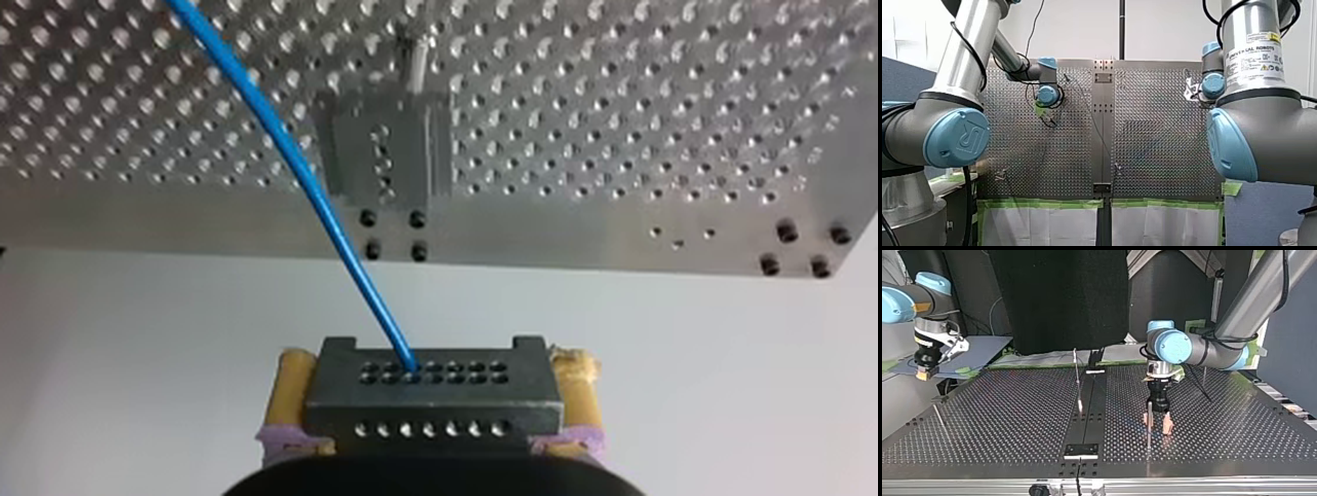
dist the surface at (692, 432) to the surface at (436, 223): 55.1 cm.
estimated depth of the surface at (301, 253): 44.6 cm.
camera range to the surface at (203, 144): 38.3 cm.
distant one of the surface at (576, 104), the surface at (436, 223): The surface at (436, 223).
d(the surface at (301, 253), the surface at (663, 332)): 60.1 cm.
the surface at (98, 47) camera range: 34.2 cm.
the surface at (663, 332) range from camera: 90.3 cm.
